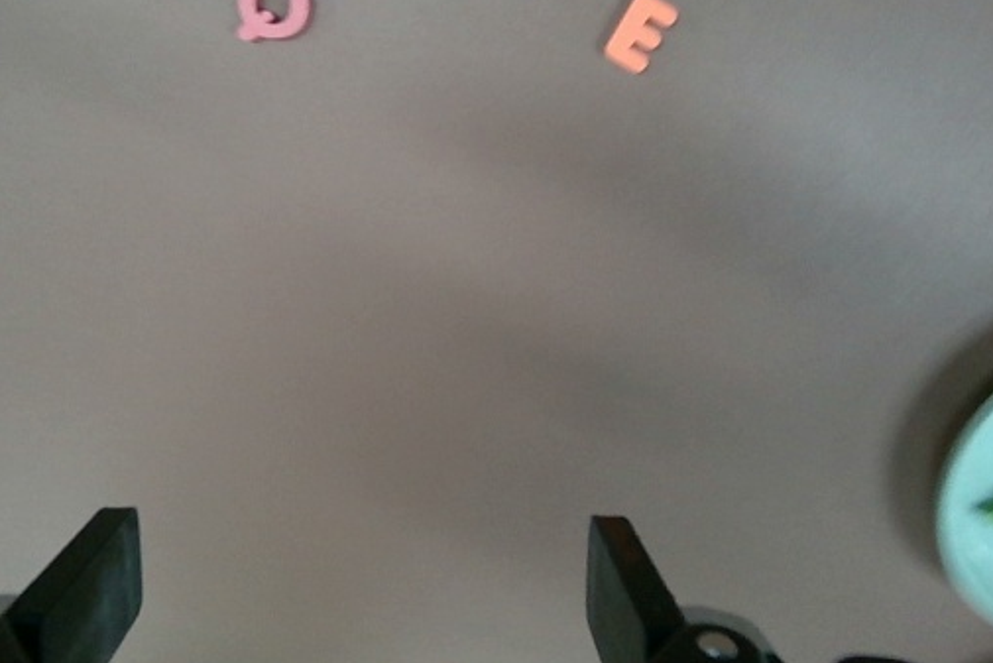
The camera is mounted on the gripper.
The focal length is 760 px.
the pale mint-green plate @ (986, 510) lateral side relative to the gripper: Right
the pale mint-green plate forward separation from the jaw tips along the gripper's pointing direction: 235 millimetres
